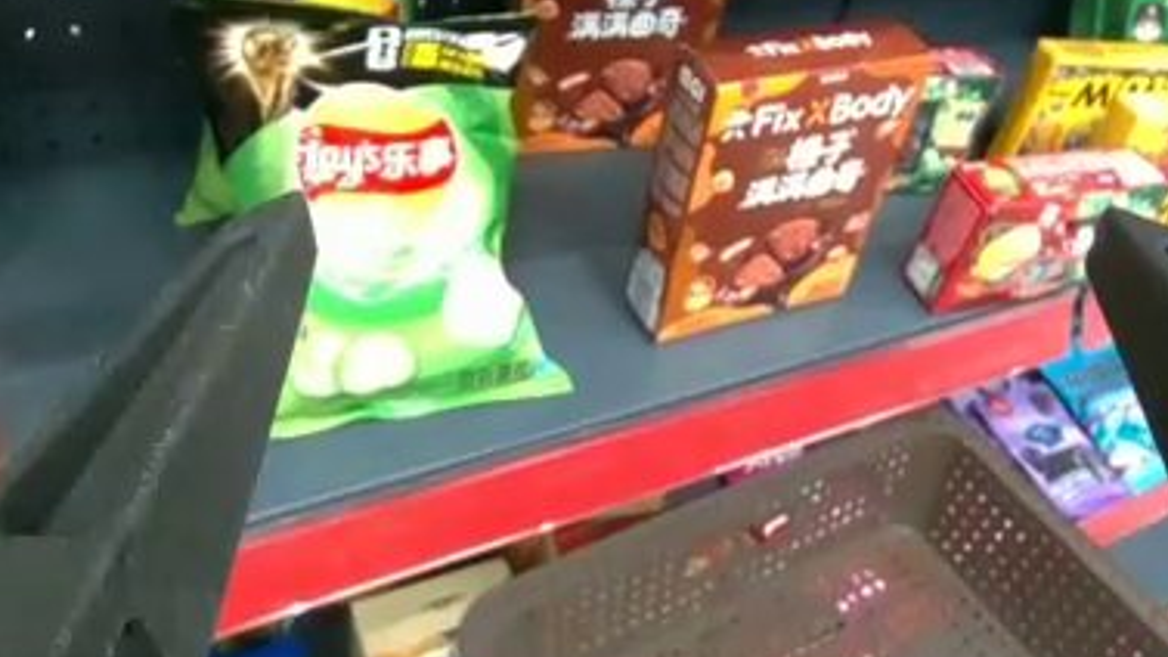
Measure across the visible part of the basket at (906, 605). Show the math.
True size ≈ 37.8 cm
Edge pixels: (475, 605), (1150, 605)
Apparent size = 1150 - 475 = 675 px
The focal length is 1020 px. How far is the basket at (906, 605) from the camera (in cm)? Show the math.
Distance = focal length · true size / apparent size = 1020 · 37.8 / 675 = 57.1 cm
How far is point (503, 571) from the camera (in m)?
0.796
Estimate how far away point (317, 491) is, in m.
0.471
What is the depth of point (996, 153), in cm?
75.8
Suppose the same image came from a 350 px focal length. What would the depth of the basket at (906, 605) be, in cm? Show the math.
Distance = focal length · true size / apparent size = 350 · 37.8 / 675 = 19.6 cm
